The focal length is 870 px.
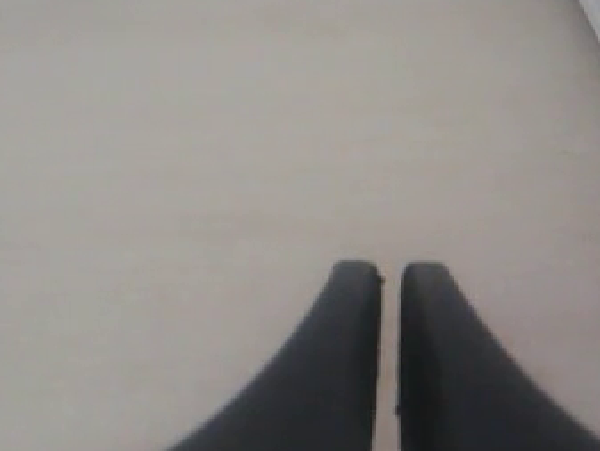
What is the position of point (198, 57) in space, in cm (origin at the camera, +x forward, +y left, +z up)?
(56.8, 6.5, 10.8)

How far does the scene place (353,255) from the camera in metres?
0.41

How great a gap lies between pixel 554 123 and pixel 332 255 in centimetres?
15.7

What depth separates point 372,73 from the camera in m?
0.53

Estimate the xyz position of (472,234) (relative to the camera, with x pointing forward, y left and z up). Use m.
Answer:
(0.408, -0.081, -0.005)

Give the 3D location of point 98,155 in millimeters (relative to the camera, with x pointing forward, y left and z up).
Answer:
(491, 108, 38)

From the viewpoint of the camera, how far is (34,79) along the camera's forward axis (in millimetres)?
566

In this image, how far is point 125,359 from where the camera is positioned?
37.5 centimetres

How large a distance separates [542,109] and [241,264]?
197 millimetres

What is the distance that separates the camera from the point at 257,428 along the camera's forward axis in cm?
7.7

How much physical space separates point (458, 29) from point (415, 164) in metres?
0.16

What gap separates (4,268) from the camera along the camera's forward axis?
0.43m

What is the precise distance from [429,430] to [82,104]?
48.5 centimetres

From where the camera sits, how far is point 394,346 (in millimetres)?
110

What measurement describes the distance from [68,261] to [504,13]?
0.33 metres

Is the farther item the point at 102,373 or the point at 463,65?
the point at 463,65

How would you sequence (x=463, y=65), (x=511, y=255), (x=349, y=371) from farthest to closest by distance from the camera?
1. (x=463, y=65)
2. (x=511, y=255)
3. (x=349, y=371)

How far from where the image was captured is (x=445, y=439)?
75 millimetres

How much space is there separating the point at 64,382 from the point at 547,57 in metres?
0.33

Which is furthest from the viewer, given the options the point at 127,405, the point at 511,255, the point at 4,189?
the point at 4,189

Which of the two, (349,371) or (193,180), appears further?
(193,180)

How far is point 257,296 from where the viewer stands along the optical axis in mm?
393
